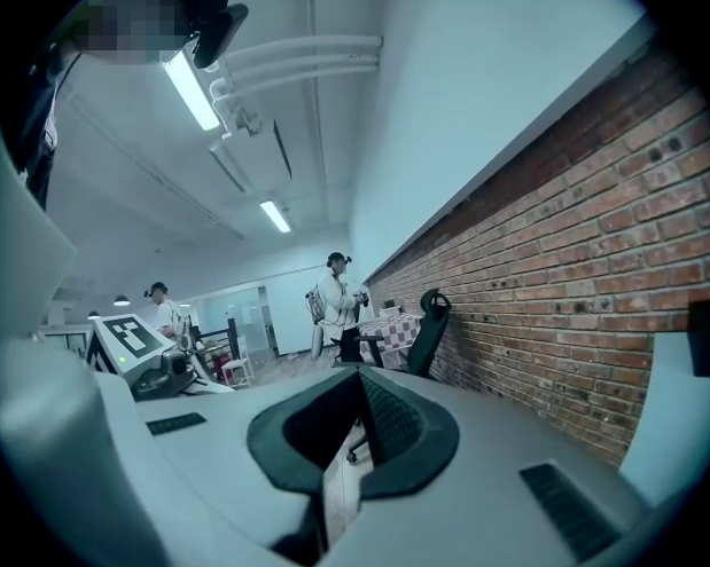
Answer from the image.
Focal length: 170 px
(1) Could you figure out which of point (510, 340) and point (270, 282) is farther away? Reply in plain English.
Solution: I think point (270, 282).
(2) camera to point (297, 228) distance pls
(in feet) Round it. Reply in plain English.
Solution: Estimated at 14 feet.
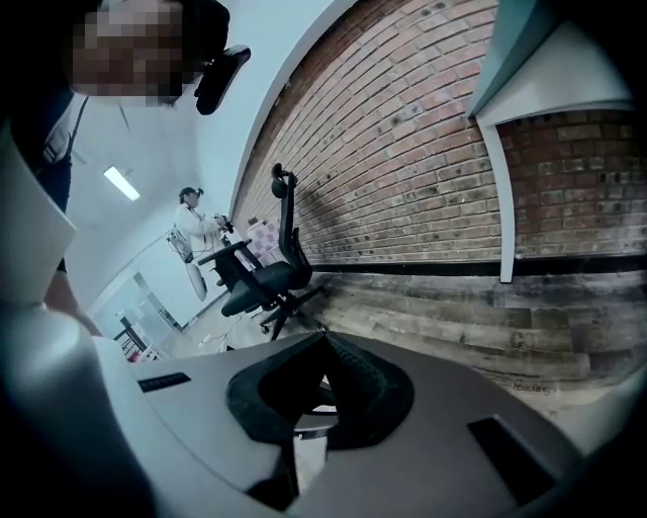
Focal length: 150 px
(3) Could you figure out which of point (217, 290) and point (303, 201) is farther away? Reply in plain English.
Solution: I think point (217, 290).
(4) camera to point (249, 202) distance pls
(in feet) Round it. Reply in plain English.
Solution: Estimated at 7 feet.
